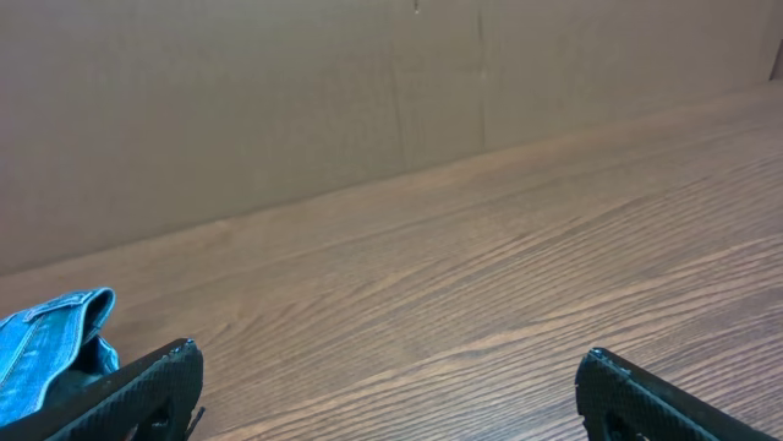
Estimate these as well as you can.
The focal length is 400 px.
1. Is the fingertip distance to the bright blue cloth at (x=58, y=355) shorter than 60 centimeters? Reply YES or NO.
YES
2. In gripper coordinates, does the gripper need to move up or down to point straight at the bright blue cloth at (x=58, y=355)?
down
